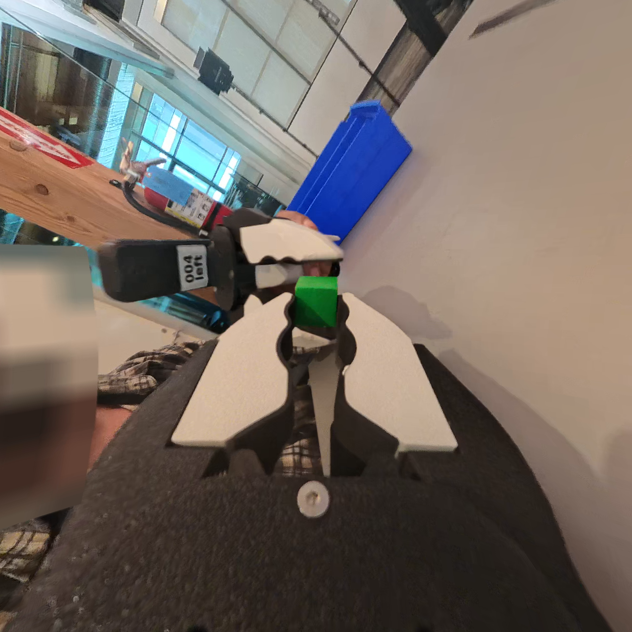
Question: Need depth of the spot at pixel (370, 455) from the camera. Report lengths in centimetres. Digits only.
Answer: 7.0

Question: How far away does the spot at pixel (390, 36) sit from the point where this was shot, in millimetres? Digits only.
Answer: 3857

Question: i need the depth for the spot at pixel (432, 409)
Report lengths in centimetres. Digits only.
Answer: 7.1

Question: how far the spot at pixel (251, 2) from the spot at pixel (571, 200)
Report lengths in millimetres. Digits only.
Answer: 5403

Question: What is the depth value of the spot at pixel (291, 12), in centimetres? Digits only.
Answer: 364.7

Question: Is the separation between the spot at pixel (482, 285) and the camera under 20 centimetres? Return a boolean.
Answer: False

